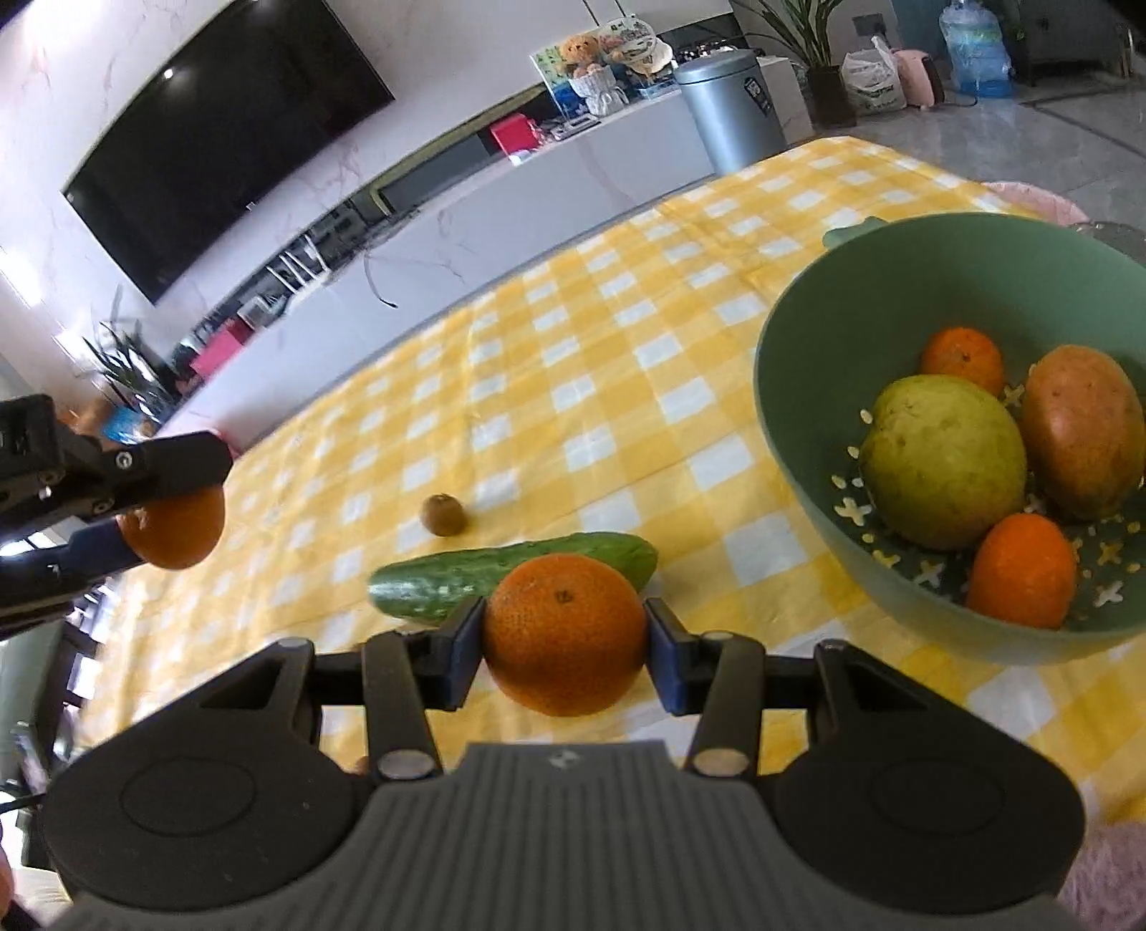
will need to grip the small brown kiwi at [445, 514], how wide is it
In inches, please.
About 1.1 inches.
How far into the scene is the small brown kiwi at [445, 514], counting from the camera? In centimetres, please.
About 30.7 centimetres.
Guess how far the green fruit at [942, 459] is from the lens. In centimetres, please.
About 14.3 centimetres.
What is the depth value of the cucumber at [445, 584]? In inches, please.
About 9.6 inches.
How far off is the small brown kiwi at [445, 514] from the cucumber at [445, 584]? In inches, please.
About 2.8 inches.
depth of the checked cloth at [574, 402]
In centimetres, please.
About 34.3 centimetres.
